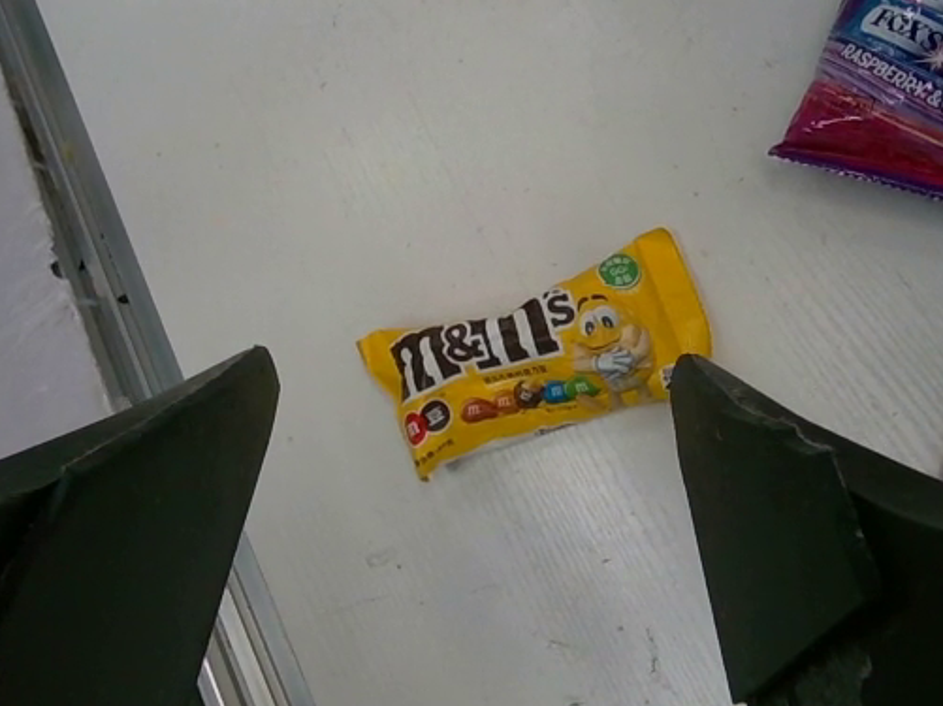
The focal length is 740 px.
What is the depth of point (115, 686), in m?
0.089
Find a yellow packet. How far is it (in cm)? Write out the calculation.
Position in the image: (588, 349)
Endpoints: (398, 410), (698, 300)
Span in pixels = sqrt((698 - 398)**2 + (410 - 300)**2) = 320 px
True span ~ 12.1 cm
Depth = focal length * true span / span in pixels = 740 * 12.1 / 320 = 28.0 cm
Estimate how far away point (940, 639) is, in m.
0.060
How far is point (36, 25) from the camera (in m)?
0.440
